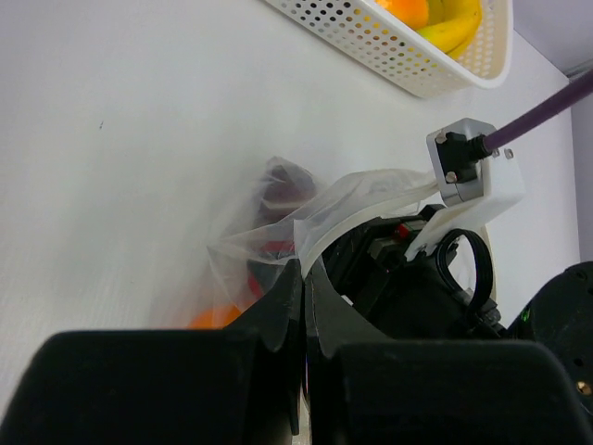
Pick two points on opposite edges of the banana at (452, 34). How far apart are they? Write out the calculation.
True span ≈ 2.8 cm
Endpoints: (448, 20), (456, 46)
Apparent span = √((456 − 448)² + (46 − 20)²) = 27 px
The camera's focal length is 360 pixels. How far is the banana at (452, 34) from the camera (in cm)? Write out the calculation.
Distance from the camera = focal length × true span / apparent span = 360 × 2.8 / 27 = 37.3 cm
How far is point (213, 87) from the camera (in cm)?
31.3
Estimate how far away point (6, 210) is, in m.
0.226
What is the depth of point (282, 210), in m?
0.325
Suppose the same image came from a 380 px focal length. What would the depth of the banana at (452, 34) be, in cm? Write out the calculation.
Distance from the camera = focal length × true span / apparent span = 380 × 2.8 / 27 = 39.4 cm
